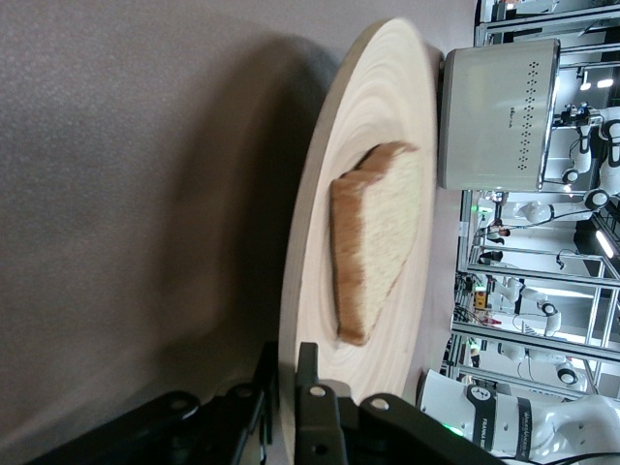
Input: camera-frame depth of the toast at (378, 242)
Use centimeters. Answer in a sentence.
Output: I'd estimate 23 centimetres.
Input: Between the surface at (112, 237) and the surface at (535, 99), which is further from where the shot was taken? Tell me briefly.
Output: the surface at (535, 99)
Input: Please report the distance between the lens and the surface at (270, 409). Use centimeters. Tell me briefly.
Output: 13 centimetres or so.
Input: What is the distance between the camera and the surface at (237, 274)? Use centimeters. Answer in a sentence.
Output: The camera is 18 centimetres from the surface at (237, 274).
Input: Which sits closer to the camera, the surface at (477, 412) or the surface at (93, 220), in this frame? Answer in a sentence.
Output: That's the surface at (93, 220).
